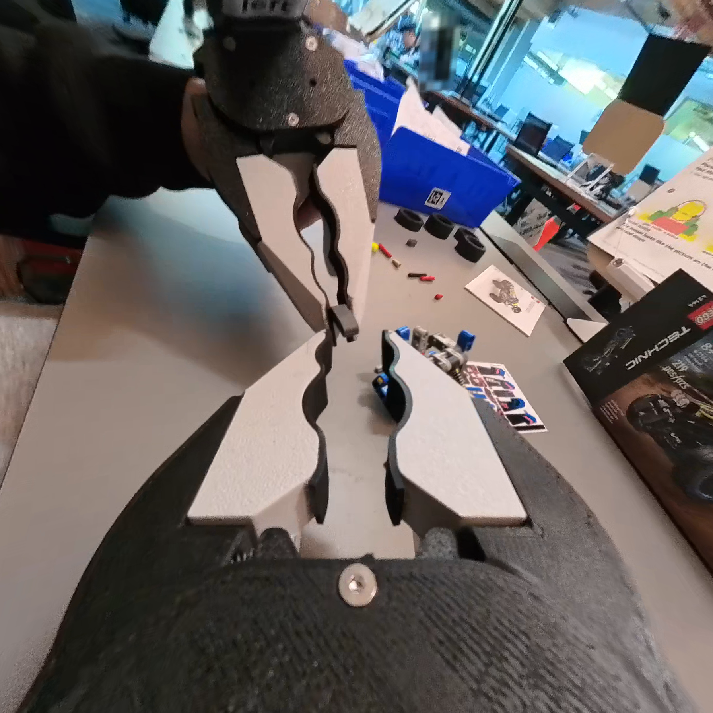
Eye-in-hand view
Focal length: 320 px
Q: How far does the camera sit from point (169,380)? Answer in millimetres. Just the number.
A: 179
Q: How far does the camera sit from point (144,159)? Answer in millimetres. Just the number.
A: 206
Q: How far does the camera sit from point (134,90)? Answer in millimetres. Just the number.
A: 187
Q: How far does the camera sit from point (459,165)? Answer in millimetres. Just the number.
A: 510
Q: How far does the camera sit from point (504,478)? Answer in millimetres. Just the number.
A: 70
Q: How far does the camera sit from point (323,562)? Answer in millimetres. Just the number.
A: 52
